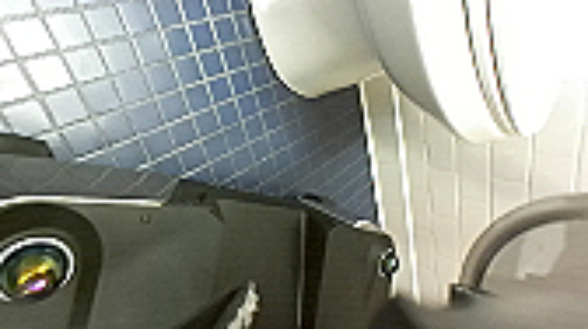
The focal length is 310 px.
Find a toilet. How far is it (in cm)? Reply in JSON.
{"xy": [467, 54], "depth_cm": 37.2}
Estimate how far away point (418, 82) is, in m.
0.435
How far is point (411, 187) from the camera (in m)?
0.965
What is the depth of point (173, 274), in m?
0.324
